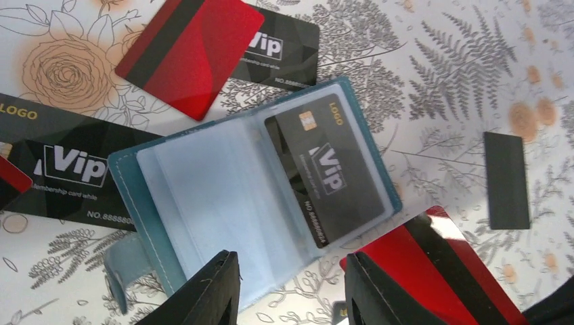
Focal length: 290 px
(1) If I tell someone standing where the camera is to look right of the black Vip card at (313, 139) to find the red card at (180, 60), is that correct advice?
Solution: no
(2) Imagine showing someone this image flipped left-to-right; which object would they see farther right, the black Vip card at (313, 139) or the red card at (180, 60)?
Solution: the red card
